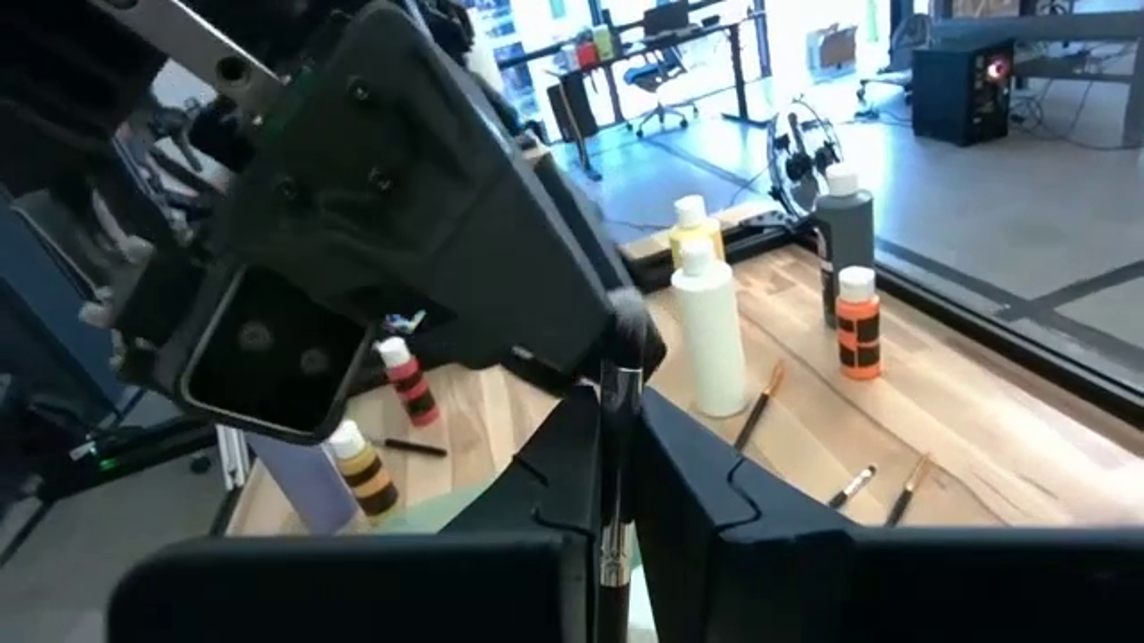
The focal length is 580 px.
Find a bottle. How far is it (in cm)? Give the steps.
Pixel: (701, 279)
Edge pixels: (683, 332), (739, 321)
Apparent size = √((739 - 683)² + (332 - 321)²) = 57 px
True size ≈ 4.7 cm
Distance from the camera = focal length × true size / apparent size = 580 × 4.7 / 57 = 47.8 cm
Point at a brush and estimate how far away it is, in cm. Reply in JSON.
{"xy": [626, 340], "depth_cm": 9.5}
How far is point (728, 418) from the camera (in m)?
0.52
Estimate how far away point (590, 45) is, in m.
4.17
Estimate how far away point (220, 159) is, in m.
0.12
